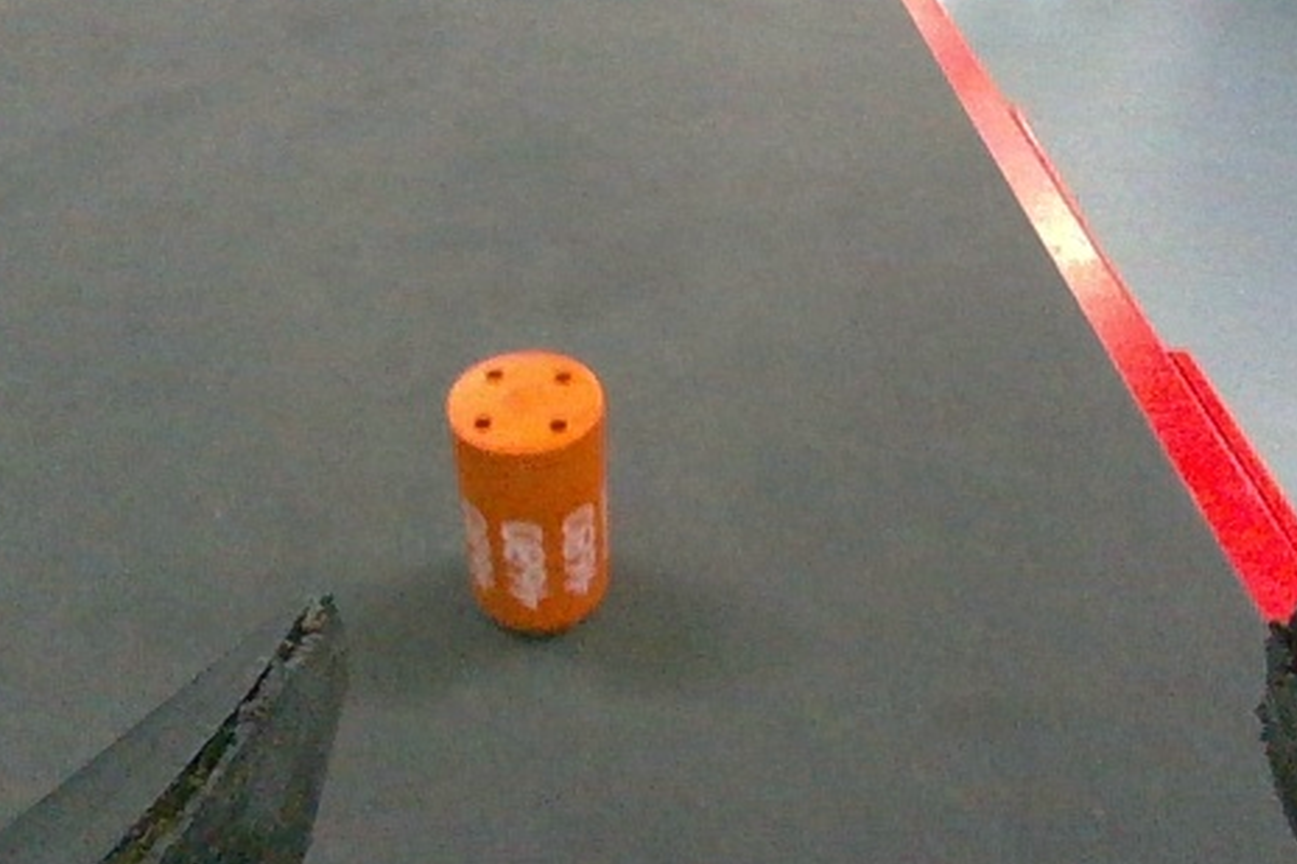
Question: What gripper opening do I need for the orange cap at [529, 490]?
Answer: 1.7 inches.

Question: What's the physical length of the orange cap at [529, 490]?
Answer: 3.4 inches.

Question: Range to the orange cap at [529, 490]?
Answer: 12.2 inches.

